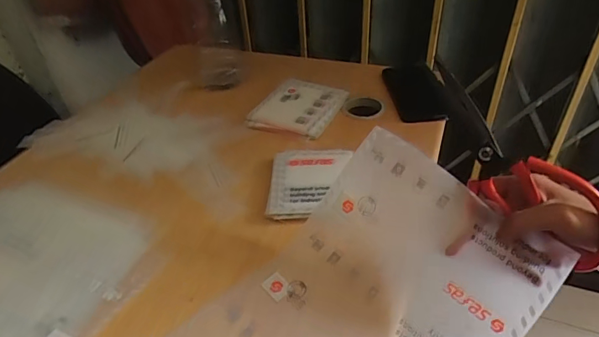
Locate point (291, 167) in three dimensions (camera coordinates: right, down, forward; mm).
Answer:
(-10, -2, 521)

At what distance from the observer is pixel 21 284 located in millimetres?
422

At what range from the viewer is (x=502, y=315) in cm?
34.7

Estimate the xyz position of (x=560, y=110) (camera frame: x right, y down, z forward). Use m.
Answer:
(0.620, -0.139, 0.979)

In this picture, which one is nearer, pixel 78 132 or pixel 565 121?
pixel 78 132

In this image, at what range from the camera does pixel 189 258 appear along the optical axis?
17.36 inches

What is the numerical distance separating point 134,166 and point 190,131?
0.09 m

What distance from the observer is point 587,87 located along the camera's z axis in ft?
2.88

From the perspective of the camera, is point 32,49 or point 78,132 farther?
point 32,49

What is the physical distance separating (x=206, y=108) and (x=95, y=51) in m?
0.46

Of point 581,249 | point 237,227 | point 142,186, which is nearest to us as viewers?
point 581,249

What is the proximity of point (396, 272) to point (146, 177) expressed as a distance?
13.43 inches

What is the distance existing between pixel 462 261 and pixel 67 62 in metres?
0.99

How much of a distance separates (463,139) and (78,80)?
924 millimetres

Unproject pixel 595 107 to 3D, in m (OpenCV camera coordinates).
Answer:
(0.660, -0.136, 0.917)

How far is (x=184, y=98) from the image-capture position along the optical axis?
70.9 cm

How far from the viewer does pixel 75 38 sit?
93.8 cm

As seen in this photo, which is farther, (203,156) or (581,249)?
(203,156)

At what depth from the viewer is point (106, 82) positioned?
41.91 inches

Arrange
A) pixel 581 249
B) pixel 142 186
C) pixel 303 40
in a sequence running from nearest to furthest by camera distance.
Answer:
pixel 581 249, pixel 142 186, pixel 303 40

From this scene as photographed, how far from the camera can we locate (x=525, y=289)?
1.138 ft

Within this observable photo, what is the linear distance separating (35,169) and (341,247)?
1.441ft

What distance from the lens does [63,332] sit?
378 mm
